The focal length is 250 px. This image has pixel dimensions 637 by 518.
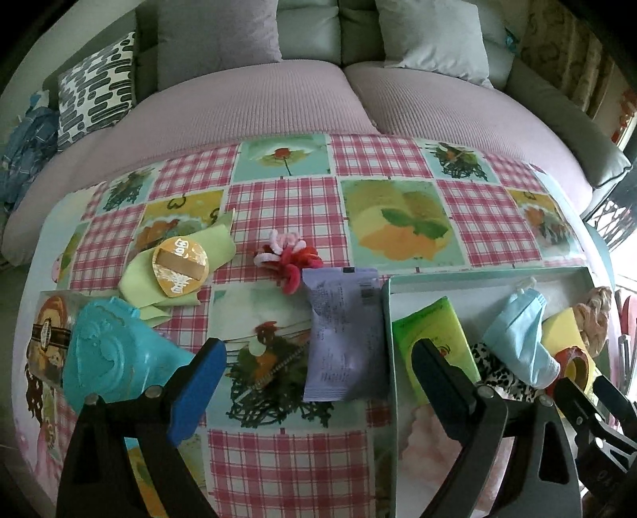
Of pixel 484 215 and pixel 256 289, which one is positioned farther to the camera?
pixel 484 215

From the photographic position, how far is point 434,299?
0.19m

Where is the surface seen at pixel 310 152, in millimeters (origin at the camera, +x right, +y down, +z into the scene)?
(-8, -153, 280)

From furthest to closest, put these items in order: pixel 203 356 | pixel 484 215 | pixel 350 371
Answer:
1. pixel 484 215
2. pixel 350 371
3. pixel 203 356

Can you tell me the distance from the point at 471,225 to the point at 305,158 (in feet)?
0.69

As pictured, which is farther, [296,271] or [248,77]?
[248,77]

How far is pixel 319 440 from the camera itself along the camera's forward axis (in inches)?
5.86

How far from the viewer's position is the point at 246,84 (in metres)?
0.42

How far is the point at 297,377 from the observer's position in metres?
0.17

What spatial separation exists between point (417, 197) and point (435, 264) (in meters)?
0.09

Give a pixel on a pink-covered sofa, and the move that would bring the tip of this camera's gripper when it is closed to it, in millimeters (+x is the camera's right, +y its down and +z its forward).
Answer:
[279, 104], offset (-70, -349, 239)

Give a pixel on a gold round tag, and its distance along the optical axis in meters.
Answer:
(181,267), 0.184 meters

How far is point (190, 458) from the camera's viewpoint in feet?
0.45

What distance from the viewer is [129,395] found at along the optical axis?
0.08m

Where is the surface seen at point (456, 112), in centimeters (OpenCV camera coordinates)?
(29.6, -34.4, 37.2)

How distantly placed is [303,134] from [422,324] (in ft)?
0.94

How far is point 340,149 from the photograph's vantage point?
28.2 centimetres

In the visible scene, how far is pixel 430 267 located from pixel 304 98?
1.293 ft

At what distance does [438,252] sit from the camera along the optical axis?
0.22 metres
